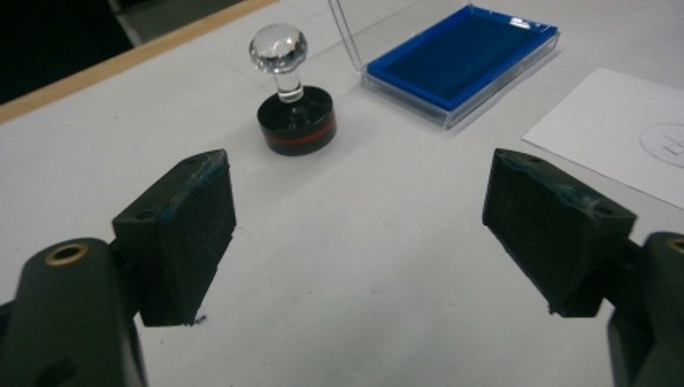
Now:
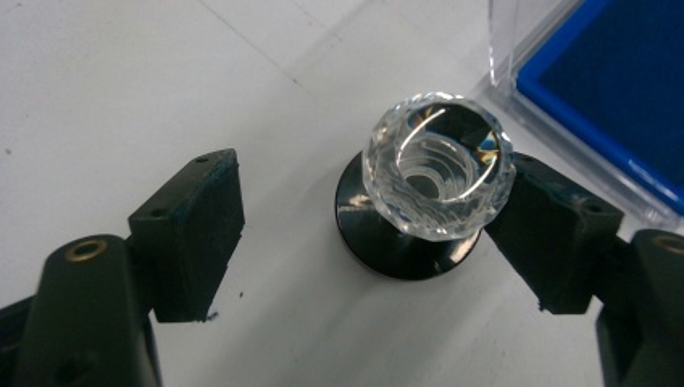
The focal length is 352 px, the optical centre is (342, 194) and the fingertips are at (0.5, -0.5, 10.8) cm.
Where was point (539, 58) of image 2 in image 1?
[384, 62]
